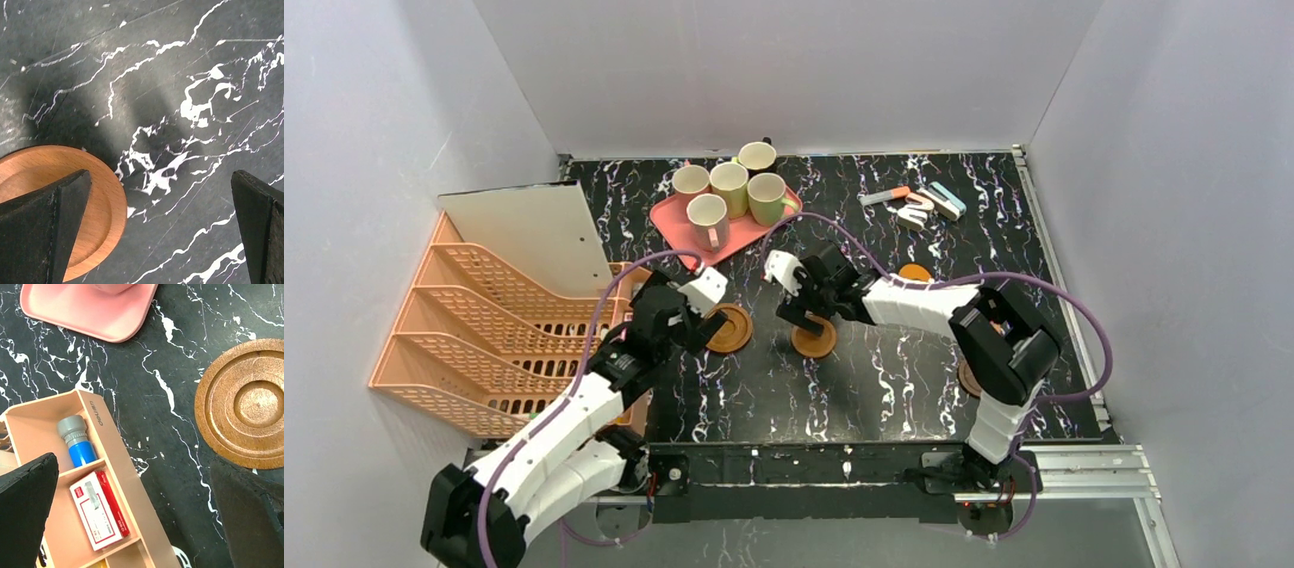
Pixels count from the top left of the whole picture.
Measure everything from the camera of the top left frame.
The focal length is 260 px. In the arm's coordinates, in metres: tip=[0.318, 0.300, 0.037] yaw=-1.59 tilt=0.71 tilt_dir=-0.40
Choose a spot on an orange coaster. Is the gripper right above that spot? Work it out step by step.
Orange coaster: pixel (98, 201)
Where the gripper would land: (149, 163)
Error right in the picture ≈ -0.035 m
Error up in the picture ≈ -0.020 m
Picture right, in the arm's axes = (cos(yaw), sin(yaw)) = (cos(-1.59), sin(-1.59)) = (-0.019, -1.000)
Picture up, in the arm's axes = (-sin(yaw), cos(yaw)) = (1.000, -0.019)
Move = error right · picture right + error up · picture up = -0.035 · (-0.019, -1.000) + (-0.020) · (1.000, -0.019) = (-0.019, 0.035) m
Goal = tip + move = (0.318, 0.300) + (-0.019, 0.035) = (0.299, 0.335) m
Length of the move = √((-0.019)² + 0.035²) = 0.040 m
Lined up (within 0.02 m)? 0.040 ≥ 0.02, so no
